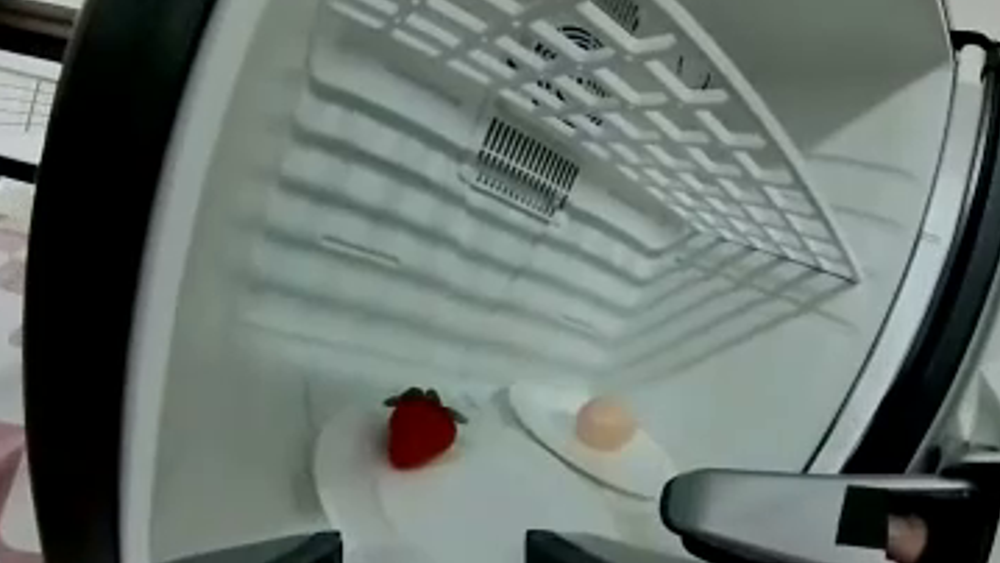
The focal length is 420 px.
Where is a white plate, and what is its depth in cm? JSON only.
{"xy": [639, 472], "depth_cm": 28.4}
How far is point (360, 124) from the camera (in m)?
0.244
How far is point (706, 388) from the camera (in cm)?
31.1
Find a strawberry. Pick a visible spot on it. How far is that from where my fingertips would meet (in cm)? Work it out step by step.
Where the fingertips would meet: pixel (470, 529), depth ≈ 11.0 cm
Strawberry: pixel (422, 427), depth ≈ 18.6 cm
Forward = object depth − fingertip depth = 18.6 − 11.0 = 7.6 cm
Right of the fingertips ≈ -1.7 cm
Down from the fingertips ≈ -1.2 cm
Straight-line distance = √(forward² + right² + down²) = √(7.6² + (-1.7)² + (-1.2)²) = 7.9 cm
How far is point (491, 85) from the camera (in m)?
0.224
